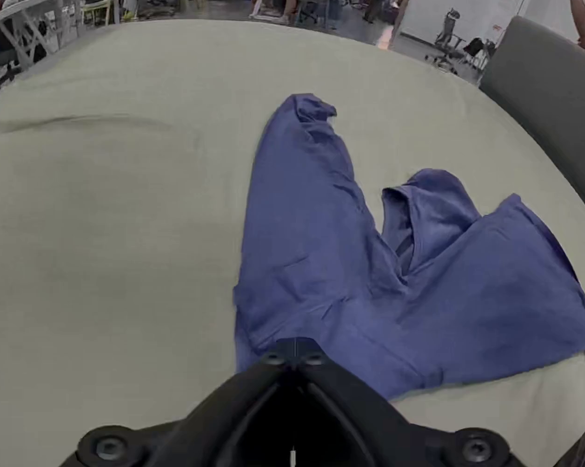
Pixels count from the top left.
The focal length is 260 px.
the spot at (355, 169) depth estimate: 34.9 cm.
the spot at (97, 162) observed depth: 27.2 cm.
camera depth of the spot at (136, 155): 29.1 cm.
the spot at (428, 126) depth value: 50.6 cm.
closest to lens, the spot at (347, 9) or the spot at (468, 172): The spot at (468, 172).
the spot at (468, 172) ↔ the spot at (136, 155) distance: 55.0 cm.
